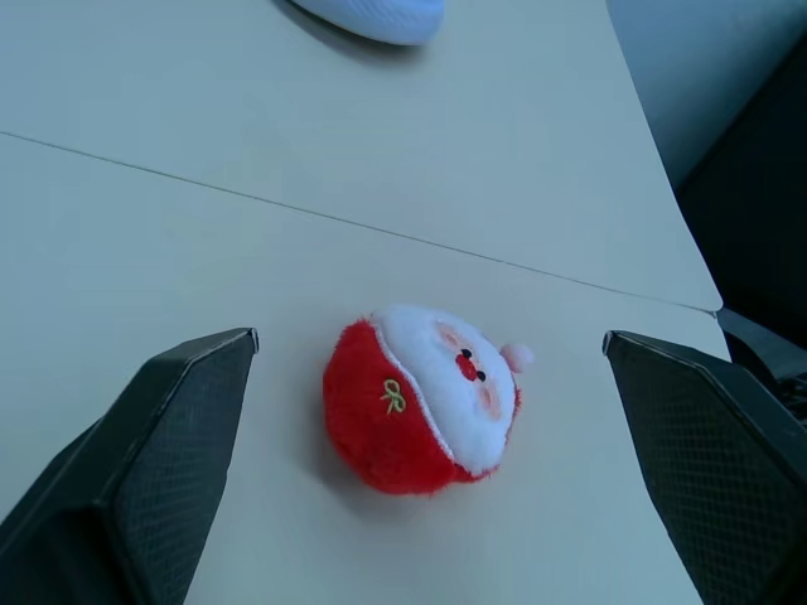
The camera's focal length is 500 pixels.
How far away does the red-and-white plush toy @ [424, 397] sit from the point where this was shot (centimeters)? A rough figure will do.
I'd say 16 centimeters.
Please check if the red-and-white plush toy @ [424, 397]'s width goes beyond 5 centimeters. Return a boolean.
true
